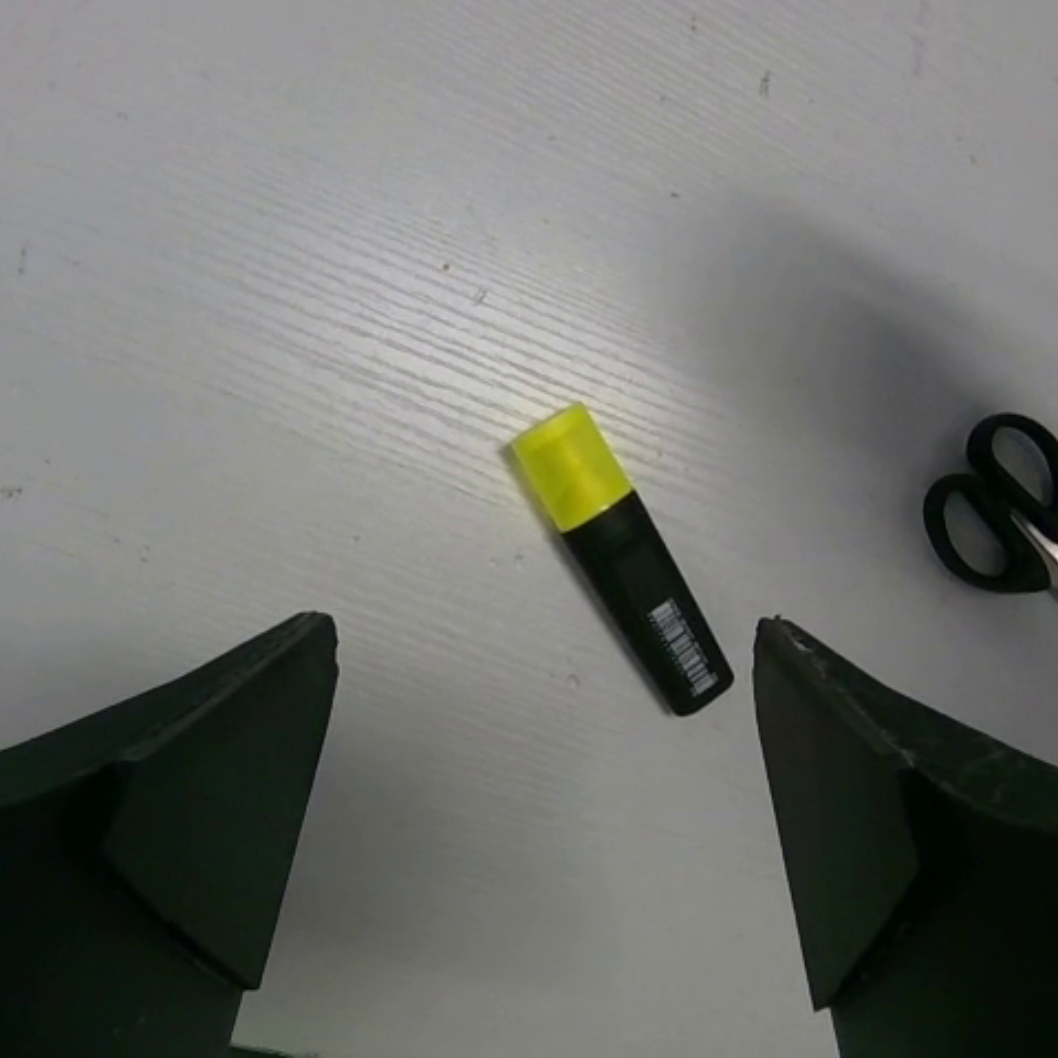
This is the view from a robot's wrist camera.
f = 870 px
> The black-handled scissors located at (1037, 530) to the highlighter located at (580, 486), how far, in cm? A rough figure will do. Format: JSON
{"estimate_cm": 18}
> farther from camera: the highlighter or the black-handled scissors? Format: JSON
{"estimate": "black-handled scissors"}
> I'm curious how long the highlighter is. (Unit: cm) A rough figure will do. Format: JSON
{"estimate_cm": 10}
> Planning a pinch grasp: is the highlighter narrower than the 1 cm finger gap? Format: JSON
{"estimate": false}
